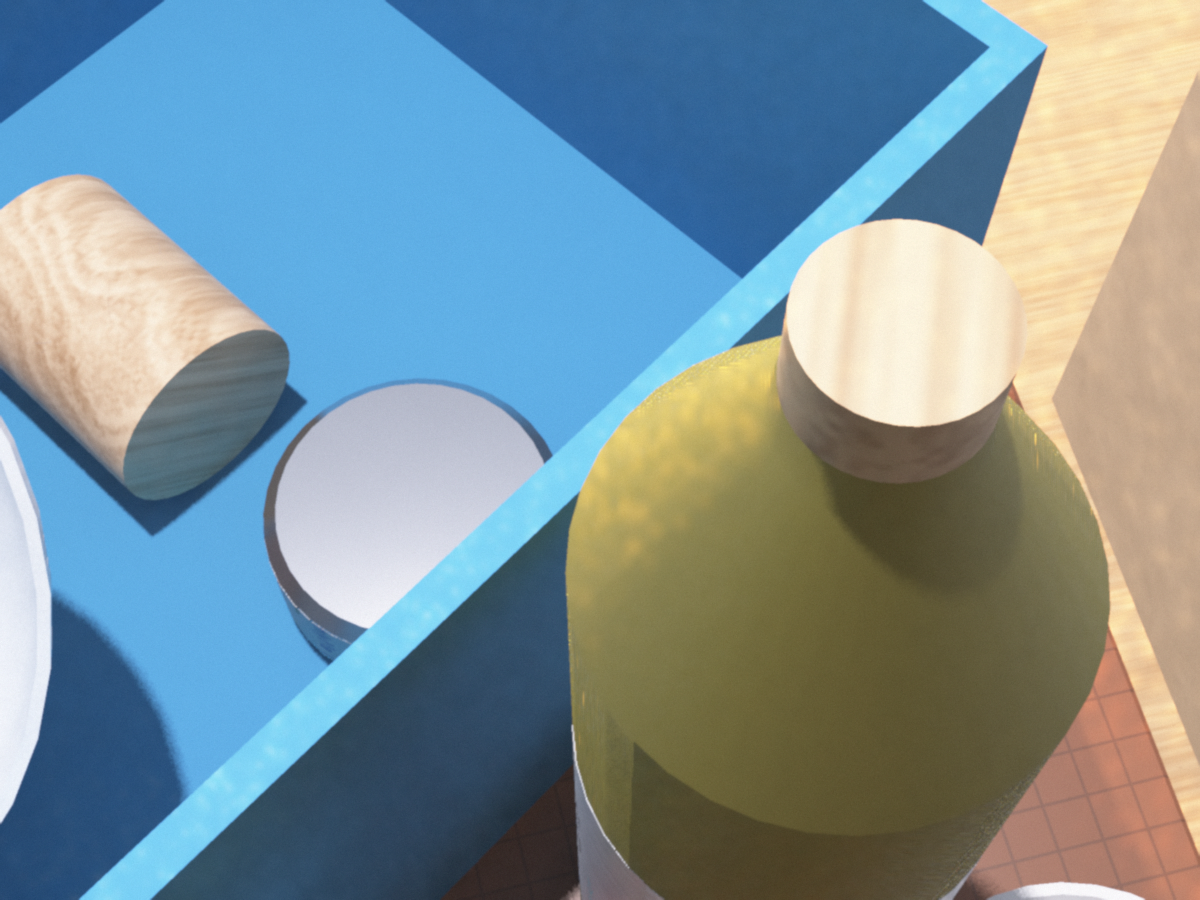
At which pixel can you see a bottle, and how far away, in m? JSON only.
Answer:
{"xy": [830, 595], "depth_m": 0.259}

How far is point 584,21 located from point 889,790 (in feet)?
1.098

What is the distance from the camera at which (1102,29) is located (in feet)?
5.292

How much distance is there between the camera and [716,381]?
28.3 centimetres

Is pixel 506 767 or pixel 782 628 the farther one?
pixel 506 767

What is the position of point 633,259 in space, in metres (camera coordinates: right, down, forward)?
(0.011, -0.061, 0.603)

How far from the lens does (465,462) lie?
1.743 ft

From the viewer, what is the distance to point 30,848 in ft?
1.697

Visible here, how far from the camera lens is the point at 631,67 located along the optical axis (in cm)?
55.8

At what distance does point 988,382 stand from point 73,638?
1.238 feet

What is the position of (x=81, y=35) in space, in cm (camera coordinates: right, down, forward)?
(-17.3, -13.9, 63.0)

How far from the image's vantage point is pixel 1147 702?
134.0 centimetres

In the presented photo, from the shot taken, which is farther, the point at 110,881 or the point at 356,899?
the point at 356,899

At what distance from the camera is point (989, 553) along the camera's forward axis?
26.1 centimetres

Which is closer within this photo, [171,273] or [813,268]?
[813,268]

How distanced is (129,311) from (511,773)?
16.7 cm

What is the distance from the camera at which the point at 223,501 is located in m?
0.565

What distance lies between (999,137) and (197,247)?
273 millimetres
